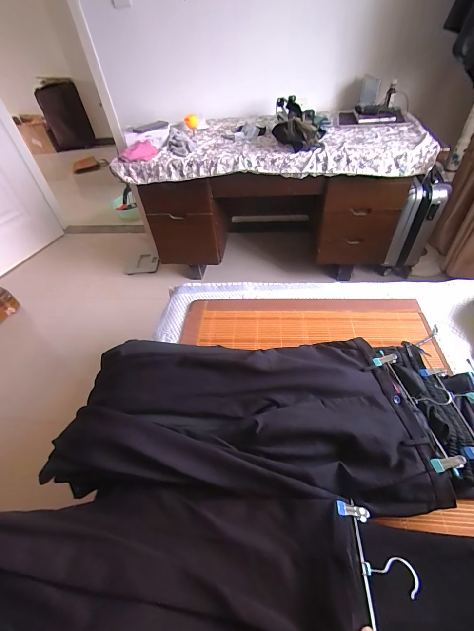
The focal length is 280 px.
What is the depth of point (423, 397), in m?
0.60
